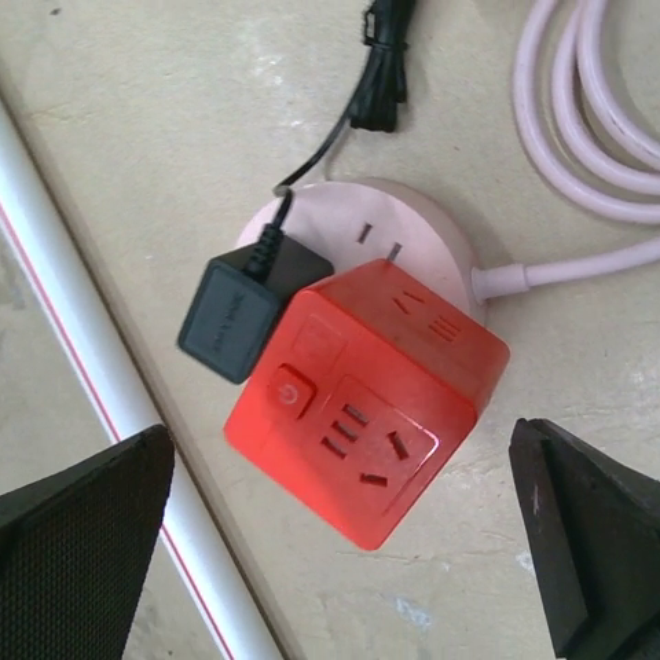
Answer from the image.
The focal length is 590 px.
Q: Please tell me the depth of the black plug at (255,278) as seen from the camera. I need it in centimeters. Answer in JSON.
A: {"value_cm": 17.5}
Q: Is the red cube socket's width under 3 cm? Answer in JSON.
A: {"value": false}
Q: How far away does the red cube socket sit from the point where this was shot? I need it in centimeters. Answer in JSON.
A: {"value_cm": 15.4}
